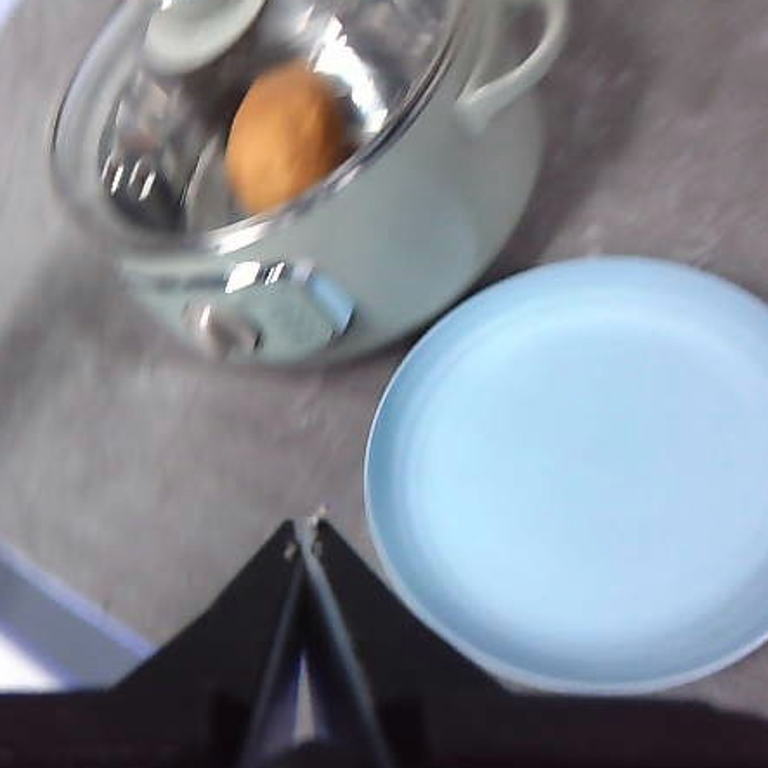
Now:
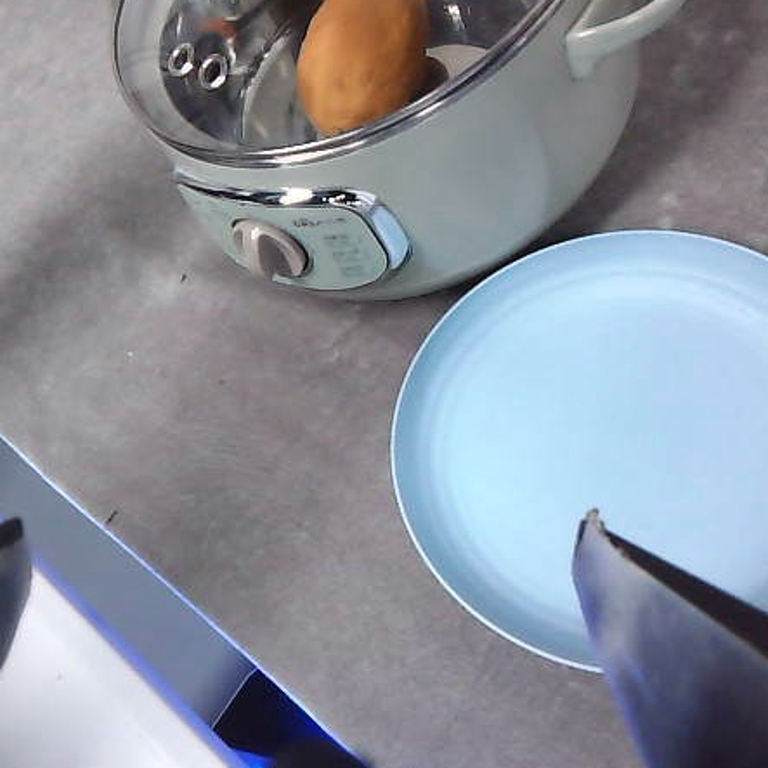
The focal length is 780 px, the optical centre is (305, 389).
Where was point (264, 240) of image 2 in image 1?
[213, 322]
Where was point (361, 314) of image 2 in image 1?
[324, 380]
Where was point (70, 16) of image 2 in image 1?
[23, 143]
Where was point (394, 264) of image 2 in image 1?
[341, 326]
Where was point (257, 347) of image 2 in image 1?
[229, 424]
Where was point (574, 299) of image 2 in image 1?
[517, 335]
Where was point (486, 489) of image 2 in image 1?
[462, 528]
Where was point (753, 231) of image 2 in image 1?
[676, 248]
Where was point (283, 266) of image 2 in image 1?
[236, 343]
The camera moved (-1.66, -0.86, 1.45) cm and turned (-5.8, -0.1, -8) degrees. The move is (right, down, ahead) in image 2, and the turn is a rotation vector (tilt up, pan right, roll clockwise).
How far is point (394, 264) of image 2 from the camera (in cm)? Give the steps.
Match in image 1: (341, 326)
Lens distortion: small
With the camera's turn undone = (341, 326) rotated by (5.8, 0.1, 8) degrees = (357, 252)
Disparity in x = 357 - 394 = -37 px
Pixels from centre = 357 - 305 = 52 px
Depth = (focal length × move right - pixels from centre × move ahead) / disparity = (780 × (-1.66) - 52 × 1.45) / (-37) = (-1294.8 - 75.4) / (-37) = -1370.2 / (-37) = 37.0 cm
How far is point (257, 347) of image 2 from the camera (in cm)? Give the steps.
Match in image 1: (229, 424)
Lens distortion: small
With the camera's turn undone = (229, 424) rotated by (5.8, 0.1, 8) degrees = (232, 334)
Disparity in x = 232 - 257 = -25 px
Pixels from centre = 232 - 305 = -73 px
Depth = (focal length × move right - pixels from centre × move ahead) / disparity = (780 × (-1.66) - (-73) × 1.45) / (-25) = (-1294.8 - (-105.85)) / (-25) = -1188.95 / (-25) = 47.6 cm
